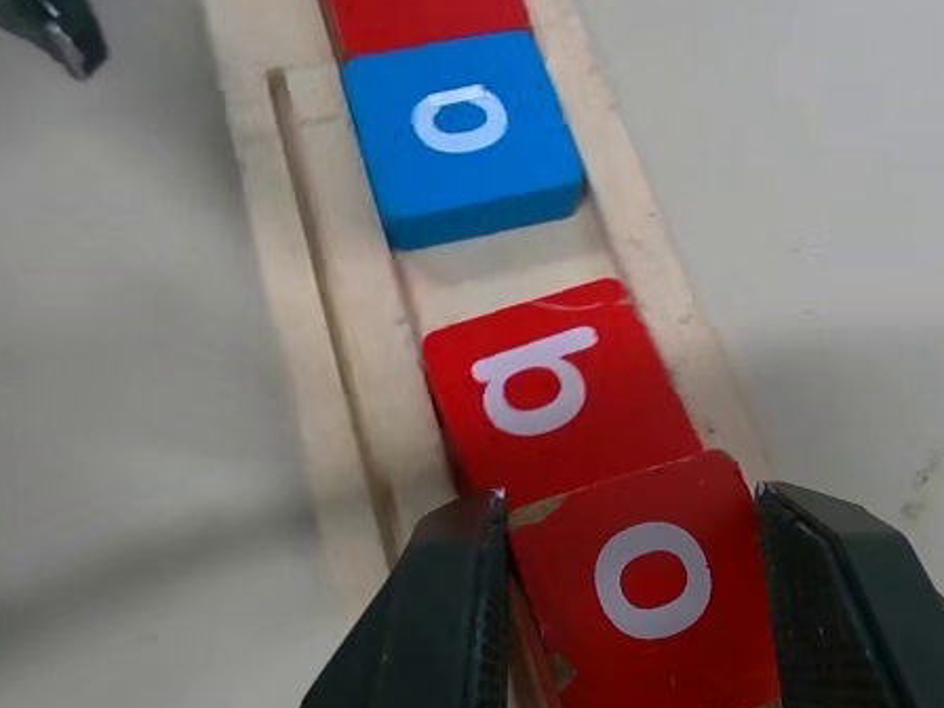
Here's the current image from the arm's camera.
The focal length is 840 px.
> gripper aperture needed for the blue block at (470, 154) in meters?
0.031
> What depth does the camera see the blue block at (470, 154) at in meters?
0.125
